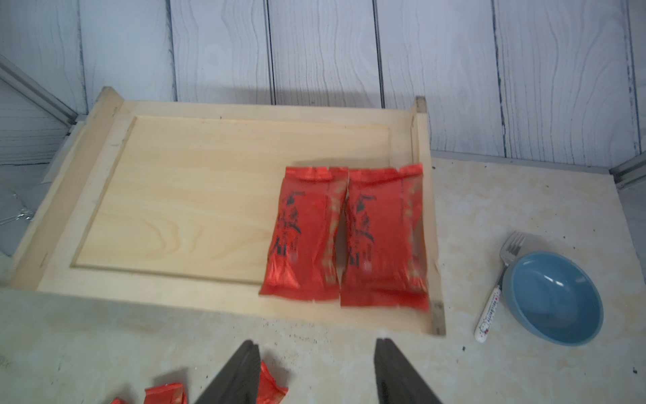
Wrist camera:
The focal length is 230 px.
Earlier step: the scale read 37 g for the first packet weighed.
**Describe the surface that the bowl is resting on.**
A pale, mottled tabletop or counter

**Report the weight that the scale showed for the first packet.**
The scale showed 37 g for the first packet.

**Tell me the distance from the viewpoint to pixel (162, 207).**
20.1 cm.

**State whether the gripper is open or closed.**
Open

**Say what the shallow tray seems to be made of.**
Light-coloured wood

